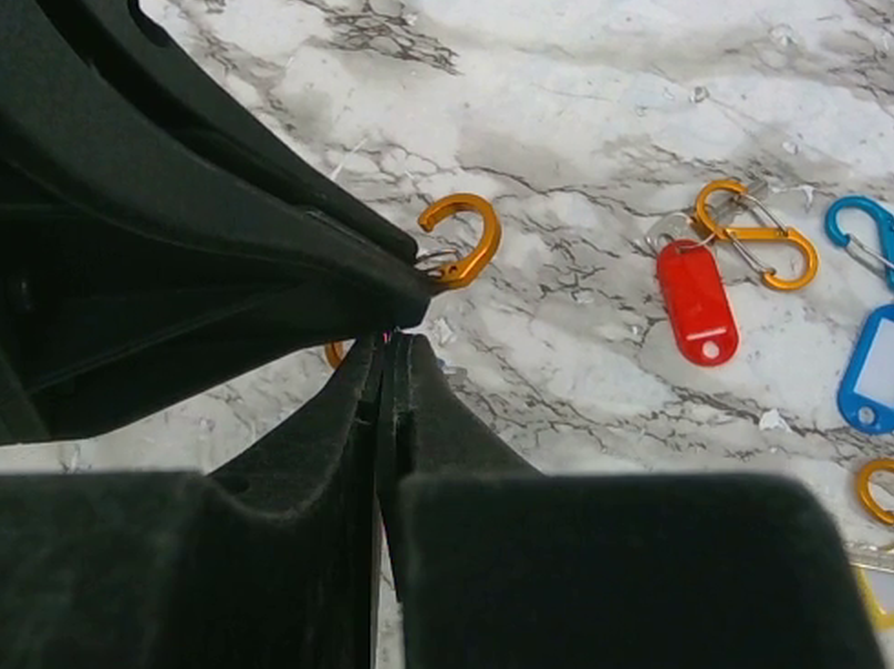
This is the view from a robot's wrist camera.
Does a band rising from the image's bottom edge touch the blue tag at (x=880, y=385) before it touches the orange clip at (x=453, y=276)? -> yes
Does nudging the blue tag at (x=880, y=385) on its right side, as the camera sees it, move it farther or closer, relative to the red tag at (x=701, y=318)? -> closer
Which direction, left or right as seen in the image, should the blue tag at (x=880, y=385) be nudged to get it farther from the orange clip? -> right
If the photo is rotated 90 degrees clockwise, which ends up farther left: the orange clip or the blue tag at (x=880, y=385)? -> the blue tag
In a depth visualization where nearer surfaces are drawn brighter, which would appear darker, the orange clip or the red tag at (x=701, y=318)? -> the red tag
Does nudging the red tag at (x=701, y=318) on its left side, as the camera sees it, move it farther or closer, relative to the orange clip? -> farther
